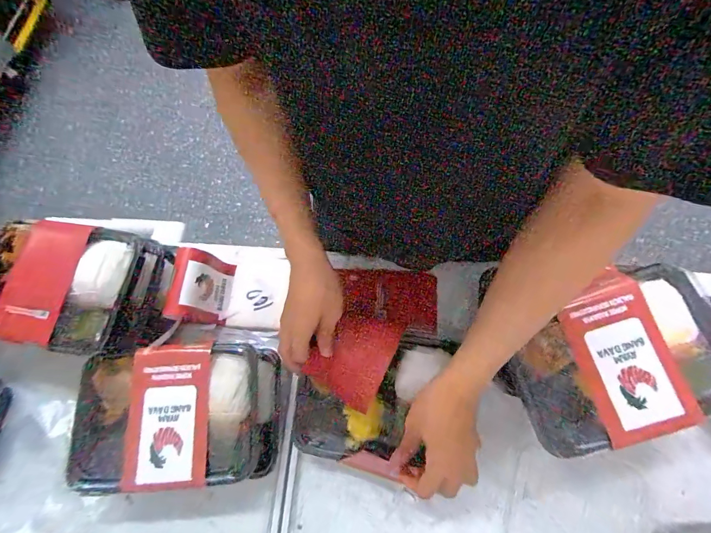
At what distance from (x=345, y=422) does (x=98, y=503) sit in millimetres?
356

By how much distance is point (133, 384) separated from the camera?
1.510 feet

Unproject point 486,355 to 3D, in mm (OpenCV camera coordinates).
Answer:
(141, 96, 395)

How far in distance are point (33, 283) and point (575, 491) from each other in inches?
32.66

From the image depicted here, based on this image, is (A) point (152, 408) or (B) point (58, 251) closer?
(A) point (152, 408)

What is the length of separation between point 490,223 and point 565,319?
0.151 meters

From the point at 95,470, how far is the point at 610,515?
0.636 meters

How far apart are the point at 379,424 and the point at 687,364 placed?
0.360 meters

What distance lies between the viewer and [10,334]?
19.28 inches

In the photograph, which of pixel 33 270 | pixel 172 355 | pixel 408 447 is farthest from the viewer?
pixel 33 270

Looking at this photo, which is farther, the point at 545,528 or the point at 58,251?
the point at 58,251

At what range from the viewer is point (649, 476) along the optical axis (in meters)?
0.482

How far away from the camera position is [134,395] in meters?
0.457

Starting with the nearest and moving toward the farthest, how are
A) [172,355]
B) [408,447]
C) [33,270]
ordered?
[408,447], [172,355], [33,270]

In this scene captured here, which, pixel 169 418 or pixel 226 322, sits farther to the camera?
pixel 226 322

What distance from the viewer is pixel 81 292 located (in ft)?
1.546

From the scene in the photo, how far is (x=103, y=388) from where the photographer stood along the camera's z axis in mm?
475

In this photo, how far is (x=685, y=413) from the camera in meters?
0.387

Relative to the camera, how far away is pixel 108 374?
480 millimetres

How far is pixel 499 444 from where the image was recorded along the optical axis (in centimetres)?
48.9

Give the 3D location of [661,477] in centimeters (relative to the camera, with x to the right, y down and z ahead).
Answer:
(40.1, 27.7, 48.1)

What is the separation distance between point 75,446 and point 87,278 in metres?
0.206

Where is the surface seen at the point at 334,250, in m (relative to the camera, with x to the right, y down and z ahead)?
(-0.026, -0.020, 0.450)
